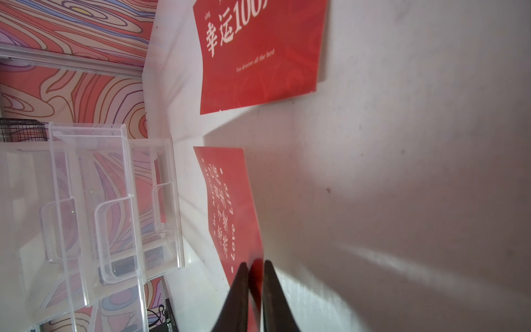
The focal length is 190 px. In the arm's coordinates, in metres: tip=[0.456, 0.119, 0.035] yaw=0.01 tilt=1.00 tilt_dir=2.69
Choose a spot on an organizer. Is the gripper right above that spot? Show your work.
Organizer: at (91, 238)
Going straight down, the gripper lands at: (289, 257)
Error right in the image ≈ -0.283 m
Error up in the image ≈ -0.064 m (measured parallel to the ground, though from here the point appears above the landing spot)
Image right, in the arm's axes = (cos(yaw), sin(yaw)) = (cos(0.01), sin(0.01)) = (1.000, 0.010)
Image up, in the arm's axes = (-sin(yaw), cos(yaw)) = (-0.010, 1.000)
Move = error right · image right + error up · image up = -0.283 · (1.000, 0.010) + (-0.064) · (-0.010, 1.000) = (-0.282, -0.067) m
New position = tip + move = (0.456, 0.119) + (-0.282, -0.067) = (0.174, 0.052) m
Length of the move = √((-0.282)² + (-0.067)²) = 0.290 m
Lined up (within 0.02 m)? 0.290 ≥ 0.02, so no
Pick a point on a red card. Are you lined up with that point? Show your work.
Red card: at (260, 38)
Going straight down, the gripper lands at: (289, 257)
Error right in the image ≈ -0.021 m
Error up in the image ≈ 0.120 m
Image right, in the arm's axes = (cos(yaw), sin(yaw)) = (cos(0.01), sin(0.01)) = (1.000, 0.010)
Image up, in the arm's axes = (-sin(yaw), cos(yaw)) = (-0.010, 1.000)
Move = error right · image right + error up · image up = -0.021 · (1.000, 0.010) + 0.120 · (-0.010, 1.000) = (-0.022, 0.120) m
New position = tip + move = (0.456, 0.119) + (-0.022, 0.120) = (0.434, 0.239) m
Length of the move = √((-0.022)² + 0.120²) = 0.122 m
Lined up (within 0.02 m)? 0.122 ≥ 0.02, so no
